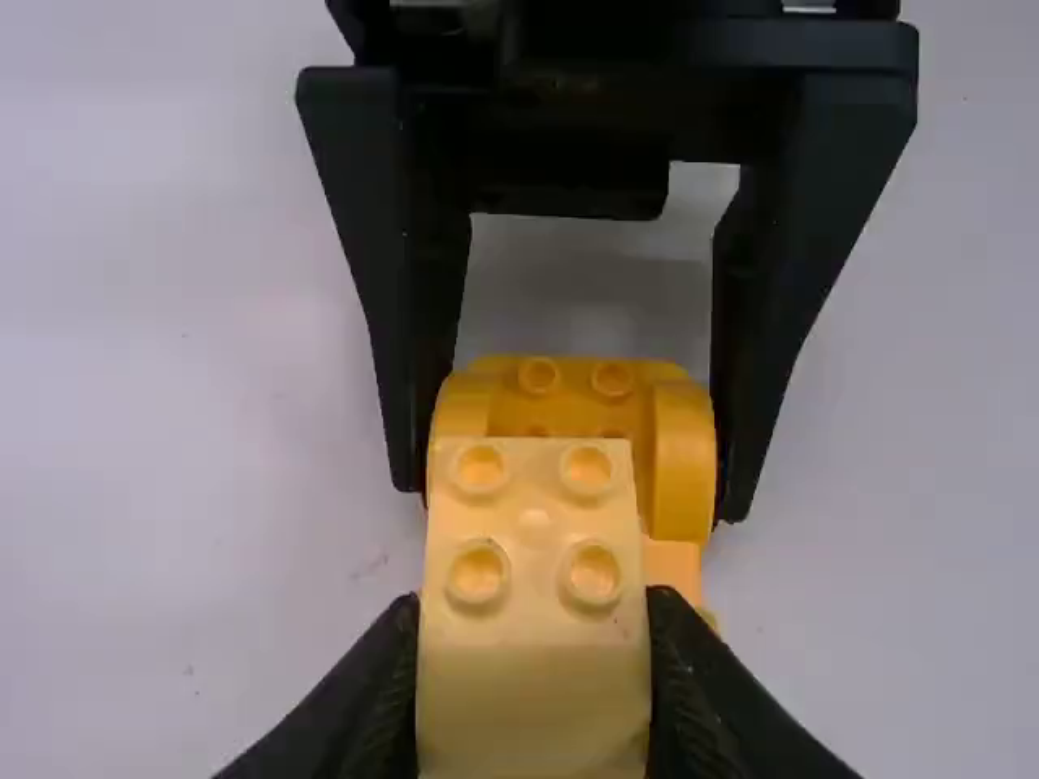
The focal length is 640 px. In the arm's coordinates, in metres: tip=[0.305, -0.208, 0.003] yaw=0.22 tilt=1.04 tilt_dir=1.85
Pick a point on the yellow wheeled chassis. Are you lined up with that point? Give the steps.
Yellow wheeled chassis: at (572, 408)
Where the gripper would land, going straight down: (536, 625)
Gap right in the picture ≈ 0.007 m
Gap up in the picture ≈ 0.045 m
Picture right, in the arm's axes = (cos(yaw), sin(yaw)) = (cos(0.22), sin(0.22)) = (0.976, 0.218)
Picture up, in the arm's axes = (-sin(yaw), cos(yaw)) = (-0.218, 0.976)
Move = gap right * picture right + gap up * picture up = 0.007 * (0.976, 0.218) + 0.045 * (-0.218, 0.976) = (-0.003, 0.045) m
Target = tip + move = (0.305, -0.208) + (-0.003, 0.045) = (0.302, -0.163) m
Length of the move = sqrt((-0.003)^2 + 0.045^2) = 0.045 m
Lined up (within 0.02 m)? 0.045 >= 0.02, so no
